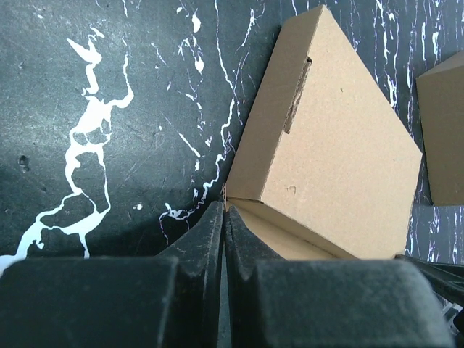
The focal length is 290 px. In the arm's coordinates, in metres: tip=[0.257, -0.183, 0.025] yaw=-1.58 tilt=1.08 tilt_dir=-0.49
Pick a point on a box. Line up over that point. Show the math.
Box: pixel (326, 164)
Going straight down, the gripper lands at: (208, 210)
Offset right in the image ≈ 0.063 m
Offset up in the image ≈ 0.027 m
Image right, in the arm's axes = (cos(yaw), sin(yaw)) = (cos(-1.58), sin(-1.58)) = (-0.009, -1.000)
Image up, in the arm's axes = (-sin(yaw), cos(yaw)) = (1.000, -0.009)
Move = offset right × image right + offset up × image up = 0.063 × (-0.009, -1.000) + 0.027 × (1.000, -0.009) = (0.026, -0.063) m
Target = tip + move = (0.257, -0.183) + (0.026, -0.063) = (0.283, -0.246) m
Distance to move = √(0.026² + (-0.063)²) = 0.068 m
Already lined up (within 0.02 m)? 0.068 ≥ 0.02, so no
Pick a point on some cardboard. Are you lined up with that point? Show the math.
Cardboard: pixel (440, 86)
Going straight down, the gripper lands at: (208, 210)
Offset right in the image ≈ 0.331 m
Offset up in the image ≈ 0.136 m
Image right, in the arm's axes = (cos(yaw), sin(yaw)) = (cos(-1.58), sin(-1.58)) = (-0.009, -1.000)
Image up, in the arm's axes = (-sin(yaw), cos(yaw)) = (1.000, -0.009)
Move = offset right × image right + offset up × image up = 0.331 × (-0.009, -1.000) + 0.136 × (1.000, -0.009) = (0.133, -0.332) m
Target = tip + move = (0.257, -0.183) + (0.133, -0.332) = (0.390, -0.515) m
Distance to move = √(0.133² + (-0.332)²) = 0.358 m
Lined up (within 0.02 m)? 0.358 ≥ 0.02, so no
